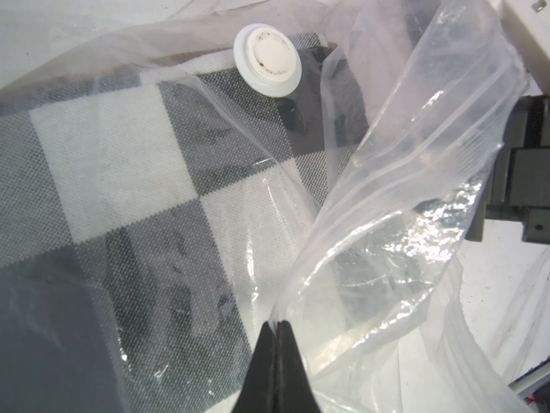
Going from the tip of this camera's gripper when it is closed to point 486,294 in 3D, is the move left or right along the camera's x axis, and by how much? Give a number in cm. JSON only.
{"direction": "right", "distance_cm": 27.7}

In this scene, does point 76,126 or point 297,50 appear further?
point 297,50

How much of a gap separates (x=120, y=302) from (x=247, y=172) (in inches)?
4.30

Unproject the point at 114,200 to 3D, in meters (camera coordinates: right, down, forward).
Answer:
(-0.100, -0.004, 0.146)

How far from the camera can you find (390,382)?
0.252 meters

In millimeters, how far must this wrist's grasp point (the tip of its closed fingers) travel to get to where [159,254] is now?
95

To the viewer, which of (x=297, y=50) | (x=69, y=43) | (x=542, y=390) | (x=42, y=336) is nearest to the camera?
(x=42, y=336)

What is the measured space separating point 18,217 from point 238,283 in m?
0.133

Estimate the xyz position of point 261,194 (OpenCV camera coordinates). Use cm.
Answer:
(-1.0, -0.8, 16.9)

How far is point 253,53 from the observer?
0.548 feet

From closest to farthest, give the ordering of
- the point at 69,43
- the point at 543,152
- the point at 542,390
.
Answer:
the point at 543,152, the point at 69,43, the point at 542,390

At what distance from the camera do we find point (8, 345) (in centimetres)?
13.1

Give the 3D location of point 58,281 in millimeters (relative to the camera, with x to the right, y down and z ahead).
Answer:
(-125, 40, 137)

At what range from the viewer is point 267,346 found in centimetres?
7.9

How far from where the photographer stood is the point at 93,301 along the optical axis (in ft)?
0.456

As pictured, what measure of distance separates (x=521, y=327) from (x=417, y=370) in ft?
0.559

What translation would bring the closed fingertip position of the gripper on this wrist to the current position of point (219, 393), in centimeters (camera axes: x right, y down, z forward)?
(-4.0, 6.9, 6.2)

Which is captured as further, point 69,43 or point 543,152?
point 69,43

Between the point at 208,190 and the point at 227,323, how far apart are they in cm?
8.6

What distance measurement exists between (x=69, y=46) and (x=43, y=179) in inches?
8.13

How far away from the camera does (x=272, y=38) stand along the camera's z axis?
0.562ft

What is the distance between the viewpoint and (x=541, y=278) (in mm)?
320

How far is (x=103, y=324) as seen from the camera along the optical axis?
13.9 centimetres

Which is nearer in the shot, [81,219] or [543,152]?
[543,152]

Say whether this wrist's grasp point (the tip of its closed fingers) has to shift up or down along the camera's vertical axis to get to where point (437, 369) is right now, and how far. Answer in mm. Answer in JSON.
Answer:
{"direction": "down", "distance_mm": 130}

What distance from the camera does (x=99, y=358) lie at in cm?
13.7
